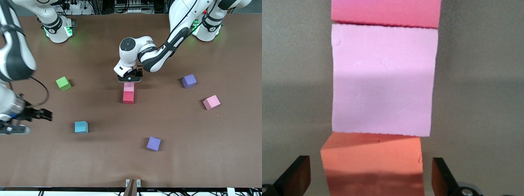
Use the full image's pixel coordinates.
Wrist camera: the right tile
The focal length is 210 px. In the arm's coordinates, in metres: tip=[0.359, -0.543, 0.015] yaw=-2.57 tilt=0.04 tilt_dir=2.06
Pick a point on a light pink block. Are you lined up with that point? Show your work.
Light pink block: pixel (382, 81)
Spot straight below the gripper: (371, 167)
Error right in the picture ≈ 0.010 m
Error up in the picture ≈ 0.072 m
Picture right, in the arm's axes = (cos(yaw), sin(yaw)) = (cos(-2.57), sin(-2.57)) = (-0.841, -0.541)
Picture up, in the arm's axes = (-sin(yaw), cos(yaw)) = (0.541, -0.841)
Move = error right · picture right + error up · picture up = 0.010 · (-0.841, -0.541) + 0.072 · (0.541, -0.841) = (0.031, -0.066) m
New position = tip + move = (0.359, -0.543) + (0.031, -0.066) = (0.390, -0.609) m
Length of the move = √(0.031² + (-0.066)²) = 0.073 m
Lined up (within 0.02 m)? 0.073 ≥ 0.02, so no
